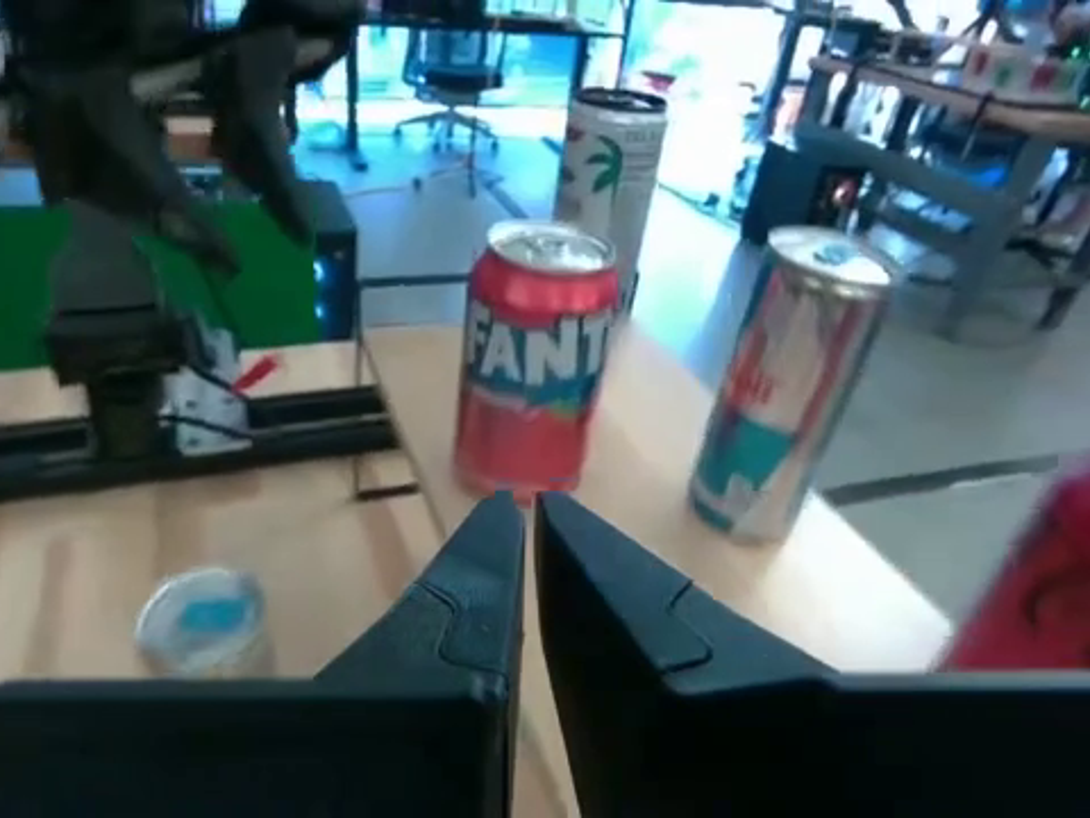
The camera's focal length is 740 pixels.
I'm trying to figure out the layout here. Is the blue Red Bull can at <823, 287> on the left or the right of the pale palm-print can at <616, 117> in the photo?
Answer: Right.
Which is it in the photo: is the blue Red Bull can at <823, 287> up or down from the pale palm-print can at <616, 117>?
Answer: Down.
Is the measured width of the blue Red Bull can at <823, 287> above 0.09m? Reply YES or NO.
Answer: NO.
